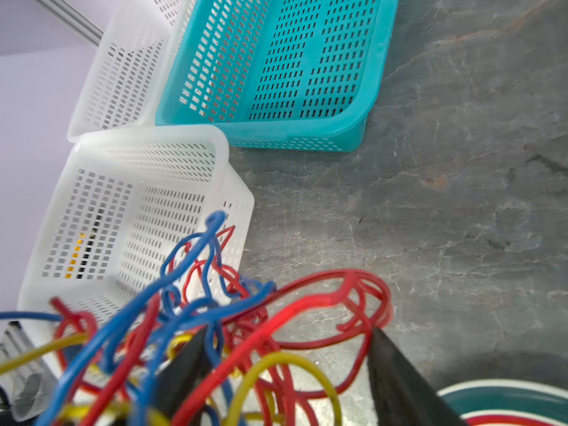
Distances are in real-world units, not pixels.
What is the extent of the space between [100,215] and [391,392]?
49.7 centimetres

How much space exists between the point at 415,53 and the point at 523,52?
0.09 metres

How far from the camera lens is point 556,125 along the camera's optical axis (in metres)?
0.19

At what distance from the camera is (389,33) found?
0.16 meters

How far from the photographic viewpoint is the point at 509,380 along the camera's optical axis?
157 millimetres

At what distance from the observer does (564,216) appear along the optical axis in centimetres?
17.4

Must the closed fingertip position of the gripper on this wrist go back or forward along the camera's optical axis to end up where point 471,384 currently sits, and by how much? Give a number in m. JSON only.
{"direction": "forward", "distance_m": 0.069}

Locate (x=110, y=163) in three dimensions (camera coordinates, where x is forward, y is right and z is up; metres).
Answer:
(0.409, -0.293, 0.079)

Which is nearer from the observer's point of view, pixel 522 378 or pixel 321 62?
pixel 522 378

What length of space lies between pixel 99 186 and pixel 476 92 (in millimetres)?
537

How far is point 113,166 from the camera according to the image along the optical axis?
414 millimetres

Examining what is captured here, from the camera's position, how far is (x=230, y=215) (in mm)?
254

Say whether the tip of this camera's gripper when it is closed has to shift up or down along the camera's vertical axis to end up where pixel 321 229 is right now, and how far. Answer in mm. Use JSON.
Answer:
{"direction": "up", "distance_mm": 31}

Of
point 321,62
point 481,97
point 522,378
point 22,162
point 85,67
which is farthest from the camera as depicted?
point 85,67

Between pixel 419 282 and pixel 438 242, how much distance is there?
3.7 cm

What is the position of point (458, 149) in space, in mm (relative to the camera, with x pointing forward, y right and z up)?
(218, 163, 56)

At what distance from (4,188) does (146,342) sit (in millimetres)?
779

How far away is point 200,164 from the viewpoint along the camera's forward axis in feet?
0.97

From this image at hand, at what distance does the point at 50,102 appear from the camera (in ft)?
2.00

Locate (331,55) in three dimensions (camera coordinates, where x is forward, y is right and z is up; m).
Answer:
(0.312, 0.063, 0.198)

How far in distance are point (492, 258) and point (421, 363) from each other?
98 mm

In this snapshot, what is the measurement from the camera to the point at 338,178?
0.27 metres

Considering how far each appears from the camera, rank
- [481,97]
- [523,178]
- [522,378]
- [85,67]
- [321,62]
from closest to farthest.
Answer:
[522,378] → [523,178] → [481,97] → [321,62] → [85,67]

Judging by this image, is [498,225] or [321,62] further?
[321,62]

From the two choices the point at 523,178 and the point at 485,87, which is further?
the point at 485,87

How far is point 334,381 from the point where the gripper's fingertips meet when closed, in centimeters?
16.9

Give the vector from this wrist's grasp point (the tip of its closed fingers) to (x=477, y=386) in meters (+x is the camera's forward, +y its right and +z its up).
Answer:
(0.067, 0.131, -0.063)
